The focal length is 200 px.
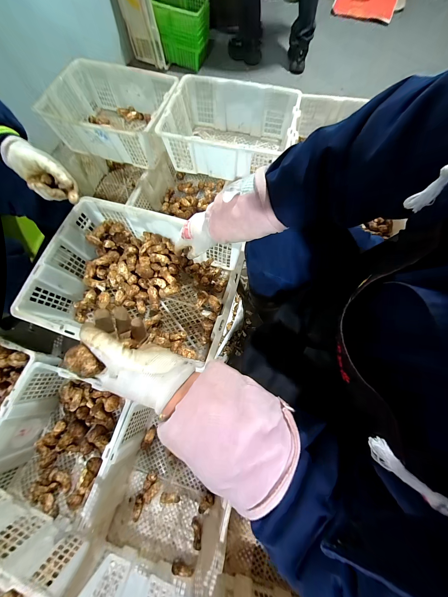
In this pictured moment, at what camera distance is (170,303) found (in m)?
0.632

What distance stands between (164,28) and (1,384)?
2.169 metres

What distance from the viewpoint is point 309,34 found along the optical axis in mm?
1319

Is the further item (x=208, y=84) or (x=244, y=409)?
(x=208, y=84)

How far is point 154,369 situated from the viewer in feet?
0.770

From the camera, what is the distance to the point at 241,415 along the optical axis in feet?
0.702

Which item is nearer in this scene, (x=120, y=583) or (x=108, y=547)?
(x=120, y=583)

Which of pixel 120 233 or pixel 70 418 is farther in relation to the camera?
pixel 70 418

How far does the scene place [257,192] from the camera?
331 mm

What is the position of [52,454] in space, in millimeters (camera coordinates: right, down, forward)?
(-590, 538, 693)

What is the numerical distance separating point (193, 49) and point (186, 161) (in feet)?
3.748

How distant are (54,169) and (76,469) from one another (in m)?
0.909

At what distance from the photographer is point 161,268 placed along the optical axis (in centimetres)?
61.8

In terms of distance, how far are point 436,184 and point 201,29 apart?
195.4cm

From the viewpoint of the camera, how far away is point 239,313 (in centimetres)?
84.9

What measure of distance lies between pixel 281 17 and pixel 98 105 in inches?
68.83

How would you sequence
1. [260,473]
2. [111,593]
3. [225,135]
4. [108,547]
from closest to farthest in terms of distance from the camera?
1. [260,473]
2. [111,593]
3. [108,547]
4. [225,135]

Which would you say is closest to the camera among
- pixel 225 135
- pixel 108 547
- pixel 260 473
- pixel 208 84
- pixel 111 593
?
pixel 260 473

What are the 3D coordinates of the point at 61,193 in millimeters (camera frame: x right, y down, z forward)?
(-369, -238, 468)

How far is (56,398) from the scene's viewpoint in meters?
0.748

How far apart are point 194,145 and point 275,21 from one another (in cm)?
188.3

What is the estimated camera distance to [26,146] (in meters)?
0.433

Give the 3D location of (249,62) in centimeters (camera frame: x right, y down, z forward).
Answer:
(18.5, -172.0, 151.9)
